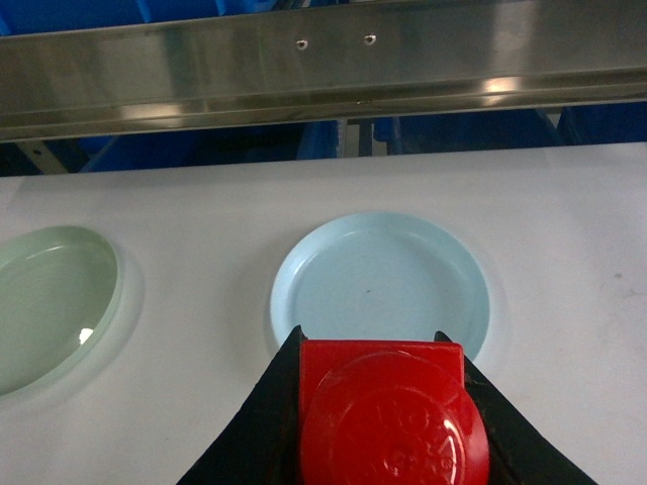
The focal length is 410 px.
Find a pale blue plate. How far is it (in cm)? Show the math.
Location: (380, 278)
Opposite edges: (276, 275), (487, 288)
Apparent size = √((487 − 276)² + (288 − 275)²) = 211 px
Real size ≈ 17.9 cm
Distance = focal length × real size ÷ apparent size = 410 × 17.9 ÷ 211 = 34.8 cm
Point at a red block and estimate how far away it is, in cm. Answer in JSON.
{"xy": [389, 414], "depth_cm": 6.1}
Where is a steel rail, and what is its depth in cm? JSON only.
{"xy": [324, 66], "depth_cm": 34.6}
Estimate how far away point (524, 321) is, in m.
0.331
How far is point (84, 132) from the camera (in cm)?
41.4
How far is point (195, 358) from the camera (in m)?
0.339
